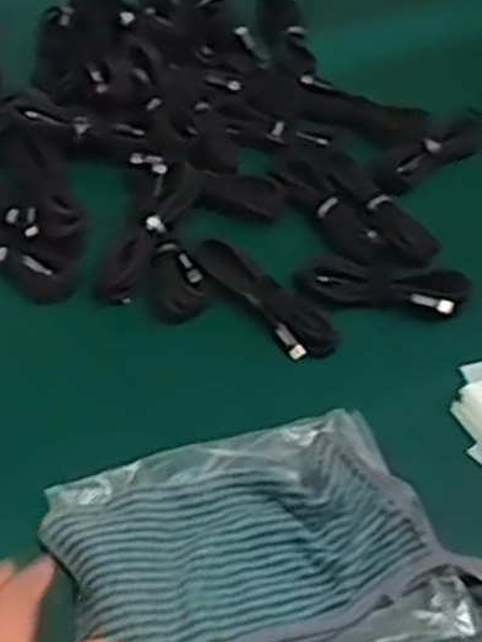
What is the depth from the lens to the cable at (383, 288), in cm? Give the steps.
Opposite edges: (294, 278), (469, 297)
True size parallel to the image plane ≈ 11.9 cm
Apparent size = √((469 − 294)² + (297 − 278)²) = 176 px
Focal length ≈ 990 px
Depth = focal length × true size ÷ apparent size = 990 × 11.9 ÷ 176 = 66.9 cm
